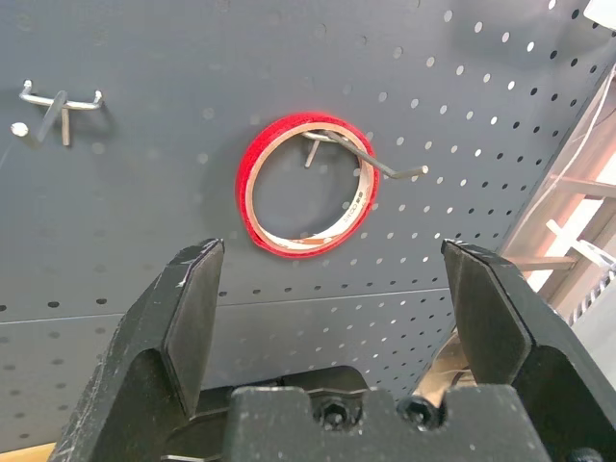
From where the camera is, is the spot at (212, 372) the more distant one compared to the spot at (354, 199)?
yes

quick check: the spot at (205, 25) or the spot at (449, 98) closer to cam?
spot at (205, 25)

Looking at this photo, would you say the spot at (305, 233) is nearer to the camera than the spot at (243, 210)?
no

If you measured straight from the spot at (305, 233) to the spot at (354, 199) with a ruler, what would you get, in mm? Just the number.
39

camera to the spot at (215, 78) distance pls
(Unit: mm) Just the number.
183

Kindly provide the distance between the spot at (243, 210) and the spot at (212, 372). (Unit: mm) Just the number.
149

